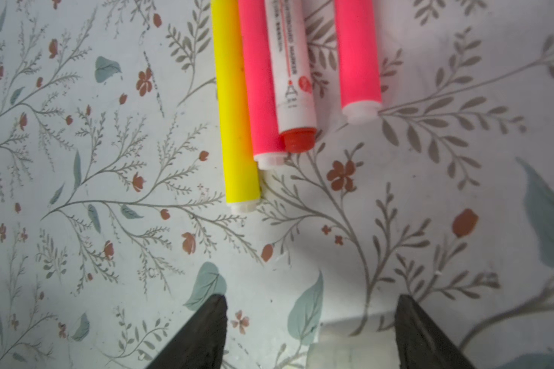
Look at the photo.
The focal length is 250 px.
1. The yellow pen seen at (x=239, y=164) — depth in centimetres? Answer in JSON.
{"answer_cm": 11.5}
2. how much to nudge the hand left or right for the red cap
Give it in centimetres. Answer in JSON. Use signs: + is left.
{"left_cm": 0.3}
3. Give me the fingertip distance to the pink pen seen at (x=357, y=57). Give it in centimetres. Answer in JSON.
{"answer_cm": 8.9}
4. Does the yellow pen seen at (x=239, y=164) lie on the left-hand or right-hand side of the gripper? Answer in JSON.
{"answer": "left"}
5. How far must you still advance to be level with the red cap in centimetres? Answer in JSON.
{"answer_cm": 3.6}
